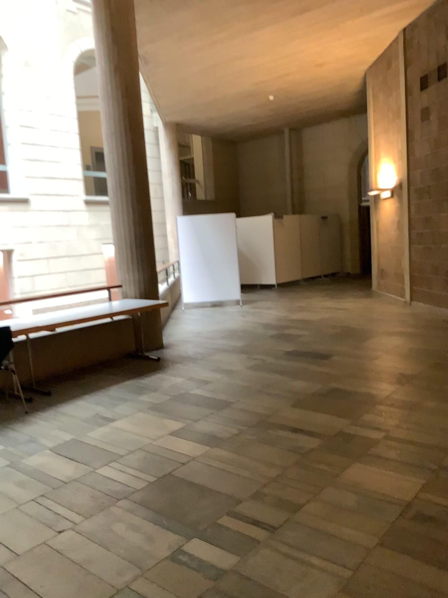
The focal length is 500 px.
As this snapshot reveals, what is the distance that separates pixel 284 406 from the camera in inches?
166

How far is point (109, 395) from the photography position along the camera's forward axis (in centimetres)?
482

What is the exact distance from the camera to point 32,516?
2738mm

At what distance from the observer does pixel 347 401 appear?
4.20m

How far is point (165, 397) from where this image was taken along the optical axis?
4.68m

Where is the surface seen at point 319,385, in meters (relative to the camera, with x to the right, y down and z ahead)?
(0.89, 0.83, 4.68)

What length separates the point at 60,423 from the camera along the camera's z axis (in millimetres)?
4129

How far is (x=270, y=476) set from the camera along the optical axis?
9.84ft

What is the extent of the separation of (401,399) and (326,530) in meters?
2.00

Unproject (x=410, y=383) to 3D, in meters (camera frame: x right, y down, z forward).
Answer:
(1.68, 0.78, 4.52)

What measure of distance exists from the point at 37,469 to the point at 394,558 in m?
2.28

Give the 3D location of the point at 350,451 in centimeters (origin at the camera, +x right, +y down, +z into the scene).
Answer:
(82, 101, 328)

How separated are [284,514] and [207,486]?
538mm

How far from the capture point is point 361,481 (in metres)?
2.86

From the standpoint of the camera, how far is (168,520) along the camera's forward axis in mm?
2602

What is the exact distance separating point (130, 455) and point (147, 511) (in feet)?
2.48
